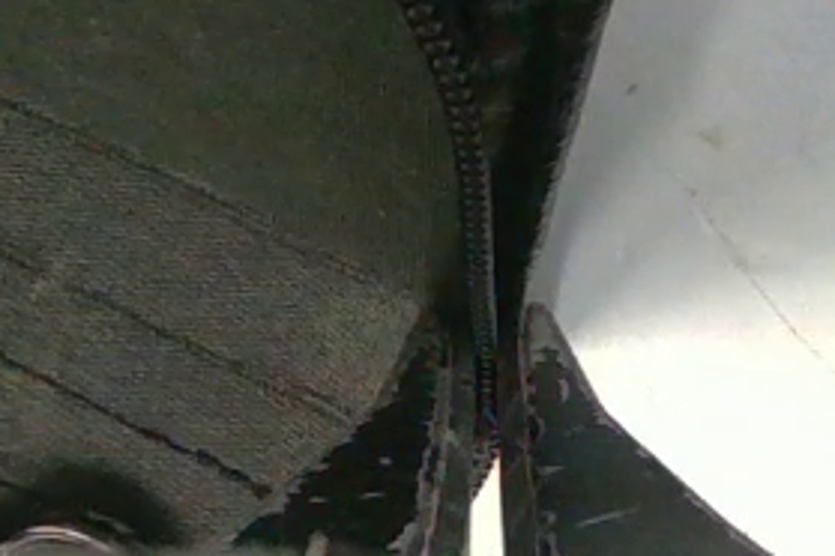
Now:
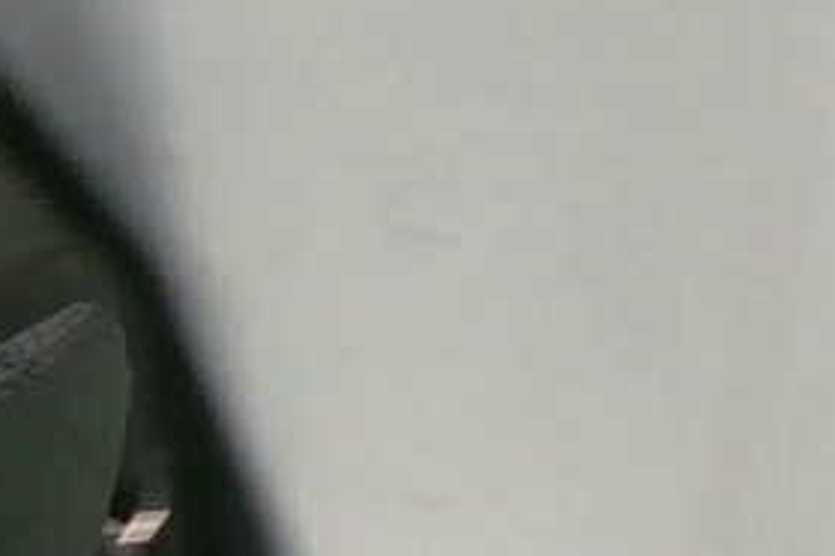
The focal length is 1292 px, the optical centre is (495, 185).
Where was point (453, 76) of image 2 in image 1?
out of view
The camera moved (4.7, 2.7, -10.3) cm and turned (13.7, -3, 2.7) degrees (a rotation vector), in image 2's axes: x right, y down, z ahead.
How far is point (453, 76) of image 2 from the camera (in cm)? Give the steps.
Same point in image 1: out of view, so can't triangulate
Depth by eye ≈ 23.3 cm
